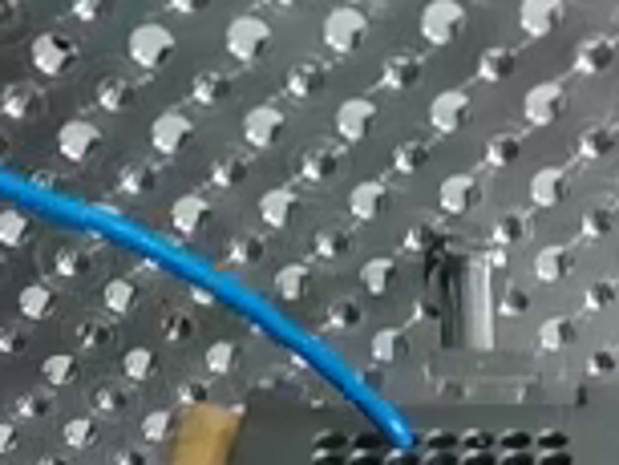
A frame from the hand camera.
The point at <260, 369> vs the point at <479, 111>, which is nearer the lens?
=> point at <479, 111>
Which of these is closer to the viewer: the point at <151, 446> or the point at <99, 50>?
=> point at <99, 50>
I want to know how far the point at <260, 369> is from the point at <99, 50>. (in centimetres) Leave out the unit.
=> 8.3
What's the z-distance of the point at <167, 345> from the camera, in centimetres? Leave out the unit.
=> 28.6
In this image, is the point at <6, 139> over 41 cm away from the camera? (yes/no)
=> no
camera to the point at <111, 200> distance pls
(in centimetres) Leave out the unit.
=> 26.9
